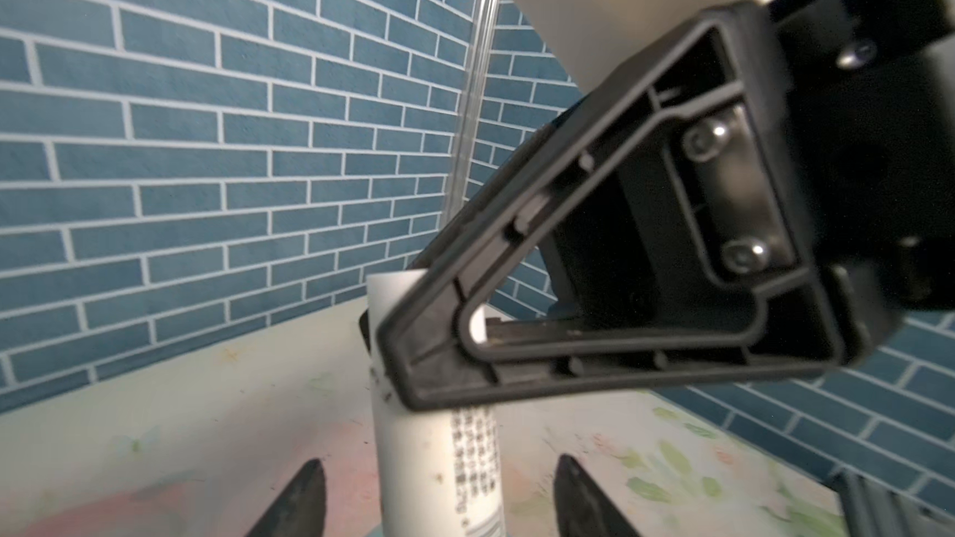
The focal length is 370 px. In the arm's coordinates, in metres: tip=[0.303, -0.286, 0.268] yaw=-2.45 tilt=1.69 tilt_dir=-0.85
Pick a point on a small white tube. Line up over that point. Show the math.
Small white tube: pixel (438, 449)
Where the gripper would land: (433, 474)
Offset right in the image ~ -0.003 m
Offset up in the image ~ -0.014 m (as if seen from straight overhead; perspective puts the point's pixel above the landing spot)
Image right, in the arm's axes = (cos(yaw), sin(yaw)) = (cos(-2.45), sin(-2.45)) = (-0.770, -0.638)
Image up, in the arm's axes = (-sin(yaw), cos(yaw)) = (0.638, -0.770)
Move = offset right * image right + offset up * image up = -0.003 * (-0.770, -0.638) + (-0.014) * (0.638, -0.770) = (-0.007, 0.013) m
Goal = tip + move = (0.303, -0.286) + (-0.007, 0.013) = (0.296, -0.273) m
Distance to move = sqrt((-0.007)**2 + 0.013**2) = 0.015 m
Lined up already (within 0.02 m)? 0.015 < 0.02, so yes
